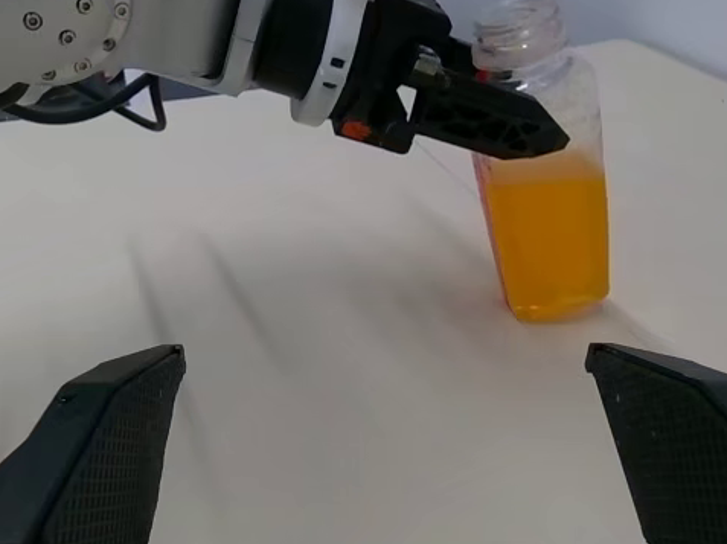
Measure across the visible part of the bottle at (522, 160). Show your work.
Actual size ≈ 5.7 cm
Edge pixels: (474, 164), (602, 154)
Size in pixels = √((602 − 474)² + (164 − 154)²) = 128 px
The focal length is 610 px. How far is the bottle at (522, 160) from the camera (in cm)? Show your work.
Distance = focal length × actual size / size in pixels = 610 × 5.7 / 128 = 27.2 cm
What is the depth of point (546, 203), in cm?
28.2
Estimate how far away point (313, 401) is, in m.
0.29
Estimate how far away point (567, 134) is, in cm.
25.5
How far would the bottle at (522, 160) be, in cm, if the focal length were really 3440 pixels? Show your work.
Distance = focal length × actual size / size in pixels = 3440 × 5.7 / 128 = 153.2 cm
